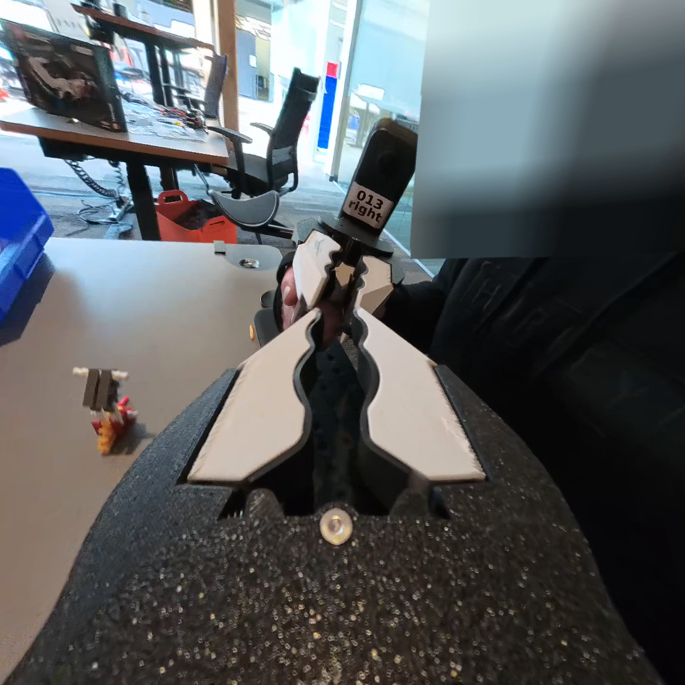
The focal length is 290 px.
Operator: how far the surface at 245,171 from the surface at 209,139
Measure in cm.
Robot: 28.5
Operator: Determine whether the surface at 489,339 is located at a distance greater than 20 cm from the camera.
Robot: Yes
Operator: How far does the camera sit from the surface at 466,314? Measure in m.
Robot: 0.317
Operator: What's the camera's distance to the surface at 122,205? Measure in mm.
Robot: 2106
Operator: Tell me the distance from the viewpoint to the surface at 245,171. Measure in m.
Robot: 1.749
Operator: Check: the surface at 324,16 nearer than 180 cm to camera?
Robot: No
